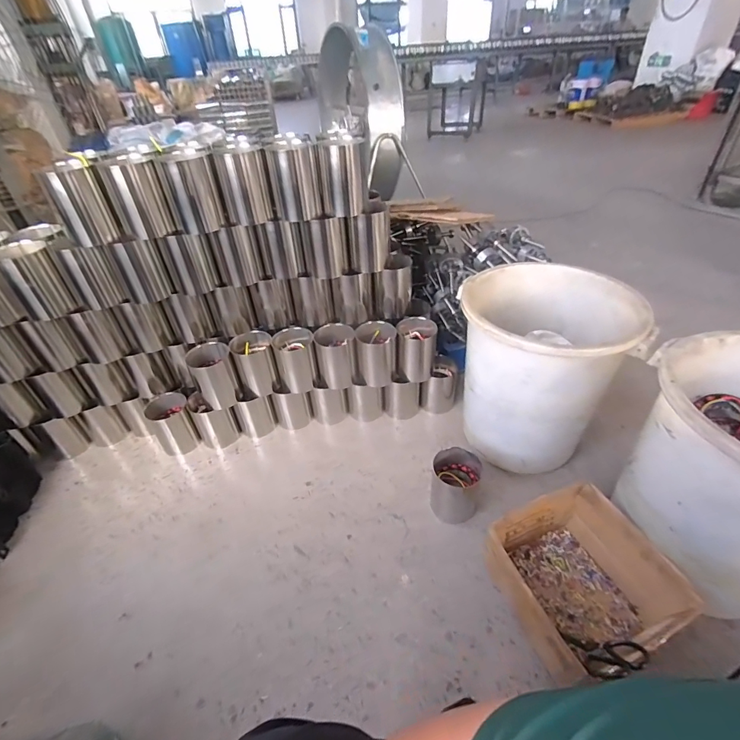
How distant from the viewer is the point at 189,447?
49.31 inches

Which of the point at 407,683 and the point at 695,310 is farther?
the point at 695,310

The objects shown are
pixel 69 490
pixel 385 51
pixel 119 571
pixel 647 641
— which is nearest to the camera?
pixel 647 641

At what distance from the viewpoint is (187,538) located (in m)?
1.015

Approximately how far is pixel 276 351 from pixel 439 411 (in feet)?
1.900

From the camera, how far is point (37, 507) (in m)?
1.115

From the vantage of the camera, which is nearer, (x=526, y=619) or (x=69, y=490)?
(x=526, y=619)

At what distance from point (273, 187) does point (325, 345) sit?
1.492ft

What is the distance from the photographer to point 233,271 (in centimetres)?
108.1

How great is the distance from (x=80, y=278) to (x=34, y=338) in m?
0.221

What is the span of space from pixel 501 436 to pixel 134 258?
103.4cm

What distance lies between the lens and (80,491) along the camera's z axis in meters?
1.156

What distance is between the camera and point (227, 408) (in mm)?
1201

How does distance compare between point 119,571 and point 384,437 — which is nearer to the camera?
point 119,571

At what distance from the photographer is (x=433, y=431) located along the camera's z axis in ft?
4.219

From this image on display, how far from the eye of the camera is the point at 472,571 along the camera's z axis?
92.7 centimetres

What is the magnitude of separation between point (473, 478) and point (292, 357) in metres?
0.602

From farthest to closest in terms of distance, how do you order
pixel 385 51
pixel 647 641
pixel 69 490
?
pixel 385 51 > pixel 69 490 > pixel 647 641

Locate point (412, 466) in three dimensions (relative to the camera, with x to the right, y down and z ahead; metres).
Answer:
(0.128, 0.286, 1.163)

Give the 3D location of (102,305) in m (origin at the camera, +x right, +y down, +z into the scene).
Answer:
(-0.705, -0.170, 1.033)

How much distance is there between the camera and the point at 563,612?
0.834m

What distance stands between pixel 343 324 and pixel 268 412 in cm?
37.4

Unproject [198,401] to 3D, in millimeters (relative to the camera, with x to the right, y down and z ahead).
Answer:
(-536, 99, 1223)
